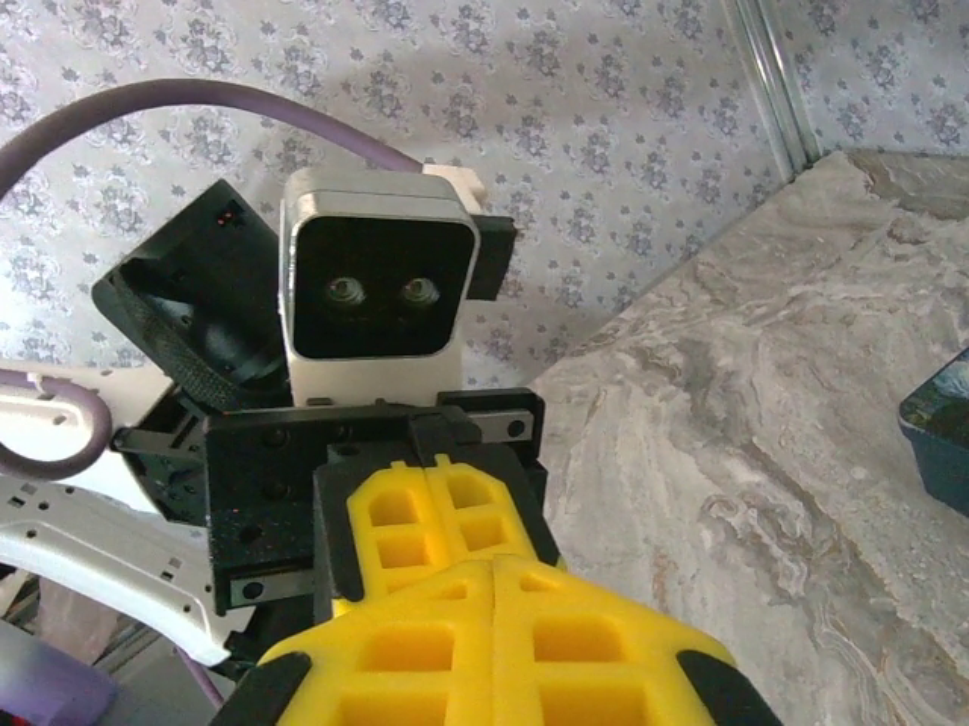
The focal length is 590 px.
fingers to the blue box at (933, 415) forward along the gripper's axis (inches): 8.7
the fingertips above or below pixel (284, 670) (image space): above
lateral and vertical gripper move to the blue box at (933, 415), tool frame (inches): 10.1 right, 3.9 down
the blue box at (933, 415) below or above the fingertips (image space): above
